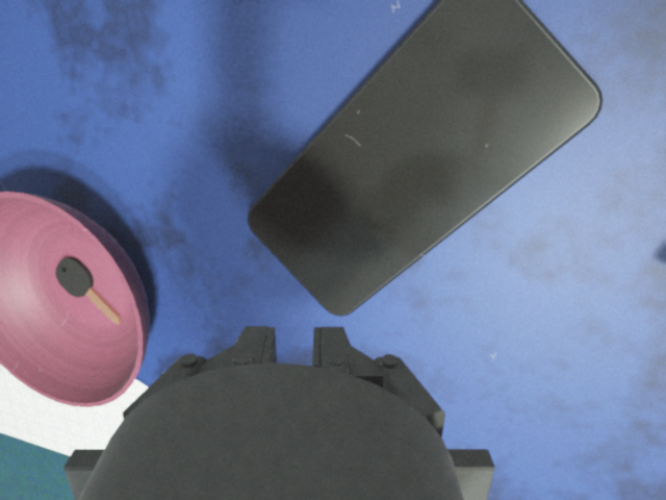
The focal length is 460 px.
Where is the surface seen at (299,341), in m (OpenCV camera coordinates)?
(-0.020, 0.053, 0.266)

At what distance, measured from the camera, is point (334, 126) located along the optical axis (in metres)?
0.209

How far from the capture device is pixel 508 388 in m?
0.236

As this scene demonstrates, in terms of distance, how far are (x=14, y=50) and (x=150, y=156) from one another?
0.099 m

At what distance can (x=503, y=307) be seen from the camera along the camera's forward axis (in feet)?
0.730

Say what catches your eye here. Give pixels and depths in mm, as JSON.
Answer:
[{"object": "phone", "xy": [424, 148], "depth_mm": 201}, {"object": "key", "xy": [82, 284], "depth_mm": 293}, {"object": "bowl", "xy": [59, 322], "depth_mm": 312}]

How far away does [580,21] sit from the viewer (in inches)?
6.92

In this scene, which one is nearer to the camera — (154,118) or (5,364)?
(154,118)

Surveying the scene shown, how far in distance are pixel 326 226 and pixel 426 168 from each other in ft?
0.184

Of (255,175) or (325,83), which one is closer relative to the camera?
(325,83)

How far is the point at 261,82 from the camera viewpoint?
221 mm

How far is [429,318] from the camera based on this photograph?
0.775ft

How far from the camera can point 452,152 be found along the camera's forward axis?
0.198 m

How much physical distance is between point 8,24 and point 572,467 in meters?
0.386

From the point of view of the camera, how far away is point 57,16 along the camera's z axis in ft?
0.795

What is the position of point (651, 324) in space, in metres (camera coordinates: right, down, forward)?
(0.142, 0.033, 0.205)

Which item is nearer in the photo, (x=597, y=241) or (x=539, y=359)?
(x=597, y=241)

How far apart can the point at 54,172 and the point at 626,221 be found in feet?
1.006
